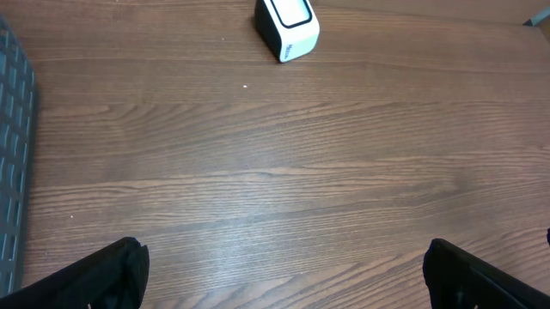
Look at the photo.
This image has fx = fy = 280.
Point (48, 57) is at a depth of 16.8 in.
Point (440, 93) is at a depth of 24.2 in.
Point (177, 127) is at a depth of 17.2 in.
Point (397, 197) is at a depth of 19.2 in.
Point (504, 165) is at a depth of 23.0 in.
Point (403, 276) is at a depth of 17.2 in.
